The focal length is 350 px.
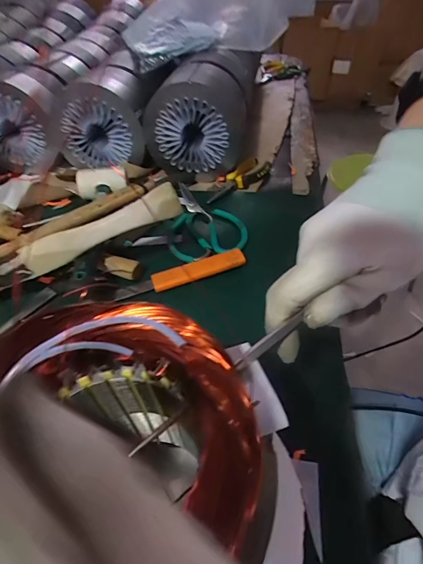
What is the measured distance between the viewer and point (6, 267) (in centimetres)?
40.1

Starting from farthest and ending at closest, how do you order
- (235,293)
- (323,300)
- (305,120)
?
(305,120) → (235,293) → (323,300)

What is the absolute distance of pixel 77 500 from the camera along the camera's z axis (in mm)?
65

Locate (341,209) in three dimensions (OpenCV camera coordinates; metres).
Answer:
(0.080, -0.045, 0.212)

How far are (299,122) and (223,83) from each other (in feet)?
0.910

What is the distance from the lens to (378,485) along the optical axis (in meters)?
0.457

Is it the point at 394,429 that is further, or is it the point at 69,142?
the point at 69,142

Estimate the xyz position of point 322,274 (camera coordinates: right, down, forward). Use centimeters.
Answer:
(6.3, -0.5, 19.4)

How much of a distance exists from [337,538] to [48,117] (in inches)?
30.30

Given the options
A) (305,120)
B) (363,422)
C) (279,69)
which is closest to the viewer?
(363,422)

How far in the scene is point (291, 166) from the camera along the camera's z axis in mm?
659

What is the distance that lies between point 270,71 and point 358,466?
1124 mm

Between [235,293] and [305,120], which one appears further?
[305,120]

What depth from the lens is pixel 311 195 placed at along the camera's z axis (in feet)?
1.912

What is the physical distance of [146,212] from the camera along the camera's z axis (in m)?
0.398

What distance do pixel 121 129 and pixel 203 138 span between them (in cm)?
13.7

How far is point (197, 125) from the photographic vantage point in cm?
56.1

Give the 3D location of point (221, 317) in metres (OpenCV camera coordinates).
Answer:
(0.014, 0.044, 0.435)

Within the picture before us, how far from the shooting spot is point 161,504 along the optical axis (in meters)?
0.075

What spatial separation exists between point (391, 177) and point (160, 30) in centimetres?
64.9

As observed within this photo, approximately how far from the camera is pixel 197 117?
0.551m

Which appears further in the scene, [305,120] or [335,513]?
[305,120]

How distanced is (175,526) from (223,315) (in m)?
0.363
